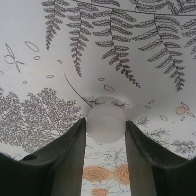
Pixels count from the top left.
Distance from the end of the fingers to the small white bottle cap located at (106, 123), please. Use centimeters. About 0.8 cm.
